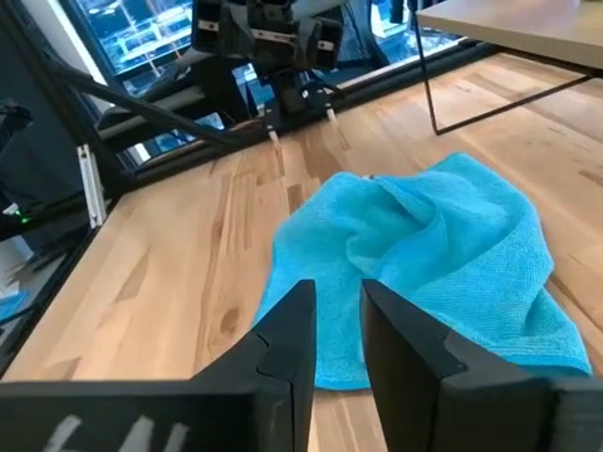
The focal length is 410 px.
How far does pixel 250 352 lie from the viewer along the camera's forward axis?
65 mm

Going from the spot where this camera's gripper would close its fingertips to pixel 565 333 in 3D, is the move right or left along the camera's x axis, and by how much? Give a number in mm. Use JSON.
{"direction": "right", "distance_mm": 137}

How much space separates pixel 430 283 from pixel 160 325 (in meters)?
0.249

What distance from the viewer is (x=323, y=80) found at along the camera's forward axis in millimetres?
723

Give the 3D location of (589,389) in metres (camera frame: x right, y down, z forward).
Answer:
(0.025, 0.014, 0.034)

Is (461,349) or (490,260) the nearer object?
(461,349)

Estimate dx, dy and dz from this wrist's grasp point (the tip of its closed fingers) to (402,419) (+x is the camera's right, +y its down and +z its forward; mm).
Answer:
(7, 17, -35)

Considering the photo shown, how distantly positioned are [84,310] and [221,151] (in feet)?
1.239

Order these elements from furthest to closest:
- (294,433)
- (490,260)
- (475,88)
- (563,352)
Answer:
(475,88)
(490,260)
(563,352)
(294,433)

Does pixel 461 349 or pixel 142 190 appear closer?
pixel 461 349

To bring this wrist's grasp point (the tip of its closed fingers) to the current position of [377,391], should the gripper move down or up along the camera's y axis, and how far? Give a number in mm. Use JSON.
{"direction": "down", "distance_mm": 18}

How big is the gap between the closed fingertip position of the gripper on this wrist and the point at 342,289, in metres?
0.225

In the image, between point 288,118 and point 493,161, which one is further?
point 288,118

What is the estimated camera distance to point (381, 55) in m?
2.490

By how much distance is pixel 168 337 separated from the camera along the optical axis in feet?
1.197

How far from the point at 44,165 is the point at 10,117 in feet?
6.533

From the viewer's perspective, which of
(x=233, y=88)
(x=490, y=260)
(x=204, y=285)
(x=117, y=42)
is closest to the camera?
(x=490, y=260)

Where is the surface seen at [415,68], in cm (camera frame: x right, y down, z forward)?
(20.6, -28.6, 73.4)

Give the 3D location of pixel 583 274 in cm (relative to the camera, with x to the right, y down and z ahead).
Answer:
(18.8, 3.2, 26.7)

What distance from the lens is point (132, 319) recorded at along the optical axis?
1.339 feet

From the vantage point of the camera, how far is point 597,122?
40.9 cm

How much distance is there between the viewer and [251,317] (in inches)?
13.74

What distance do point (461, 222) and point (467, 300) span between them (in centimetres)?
6.5

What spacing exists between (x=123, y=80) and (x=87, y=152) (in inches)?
122.01

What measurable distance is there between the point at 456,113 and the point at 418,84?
0.577 ft

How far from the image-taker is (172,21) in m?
3.209

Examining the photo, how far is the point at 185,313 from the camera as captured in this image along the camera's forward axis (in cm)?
38.5
